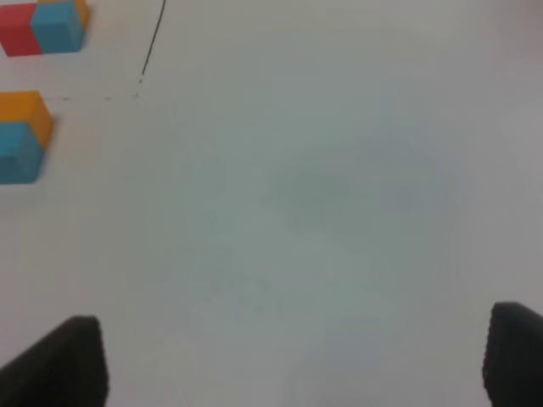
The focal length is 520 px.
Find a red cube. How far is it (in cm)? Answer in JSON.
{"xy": [18, 40], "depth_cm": 51.1}
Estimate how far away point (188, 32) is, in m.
0.544
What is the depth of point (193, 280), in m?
0.364
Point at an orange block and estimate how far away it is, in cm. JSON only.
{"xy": [19, 106], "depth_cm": 42.5}
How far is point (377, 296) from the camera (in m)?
0.355
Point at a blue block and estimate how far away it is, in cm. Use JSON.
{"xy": [57, 29], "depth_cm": 50.7}
